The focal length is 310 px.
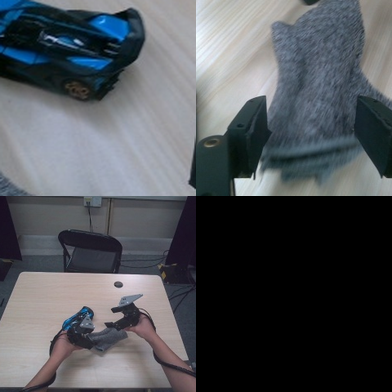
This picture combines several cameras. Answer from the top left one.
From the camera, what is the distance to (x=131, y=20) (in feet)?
0.726

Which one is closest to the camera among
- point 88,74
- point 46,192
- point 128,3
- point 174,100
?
point 46,192

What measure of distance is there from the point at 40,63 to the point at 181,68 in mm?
105

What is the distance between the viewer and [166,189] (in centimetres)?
18.3

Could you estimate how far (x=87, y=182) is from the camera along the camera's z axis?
0.182 metres

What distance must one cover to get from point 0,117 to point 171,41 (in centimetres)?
14.5

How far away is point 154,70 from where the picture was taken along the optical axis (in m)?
0.238

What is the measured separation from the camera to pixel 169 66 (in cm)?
24.2

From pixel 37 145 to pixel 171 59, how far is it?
12.1 cm

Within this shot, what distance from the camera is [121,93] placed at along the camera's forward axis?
224 mm

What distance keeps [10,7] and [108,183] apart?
153 mm

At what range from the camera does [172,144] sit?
0.201 m

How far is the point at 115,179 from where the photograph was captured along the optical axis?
18.5 centimetres

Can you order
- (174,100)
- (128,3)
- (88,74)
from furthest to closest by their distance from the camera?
(128,3) → (174,100) → (88,74)

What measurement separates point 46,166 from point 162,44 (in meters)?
0.136

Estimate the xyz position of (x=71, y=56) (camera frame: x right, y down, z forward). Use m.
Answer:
(-0.018, -0.027, 0.204)

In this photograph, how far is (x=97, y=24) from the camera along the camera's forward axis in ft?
0.732

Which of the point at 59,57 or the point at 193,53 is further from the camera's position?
the point at 193,53

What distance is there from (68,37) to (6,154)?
89mm

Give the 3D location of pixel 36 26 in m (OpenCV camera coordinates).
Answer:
(-0.044, -0.050, 0.214)

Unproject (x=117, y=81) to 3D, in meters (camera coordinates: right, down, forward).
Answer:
(0.013, -0.012, 0.229)
